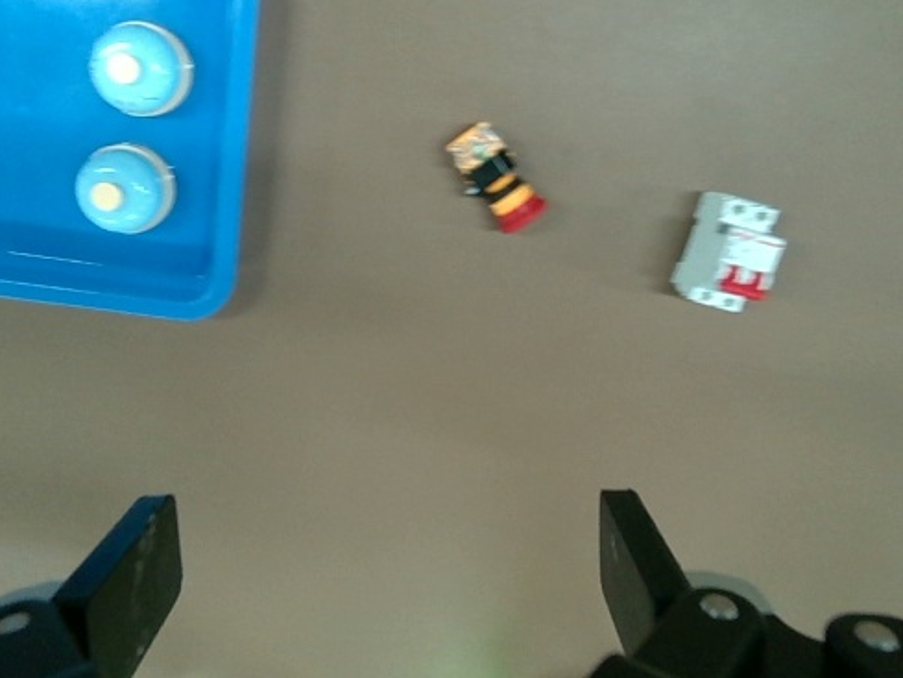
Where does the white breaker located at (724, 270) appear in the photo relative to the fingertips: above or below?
above
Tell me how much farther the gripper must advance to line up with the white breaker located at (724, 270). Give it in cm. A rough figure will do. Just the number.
31
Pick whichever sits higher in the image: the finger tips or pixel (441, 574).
the finger tips
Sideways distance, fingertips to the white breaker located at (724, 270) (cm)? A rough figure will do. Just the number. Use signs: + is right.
+21
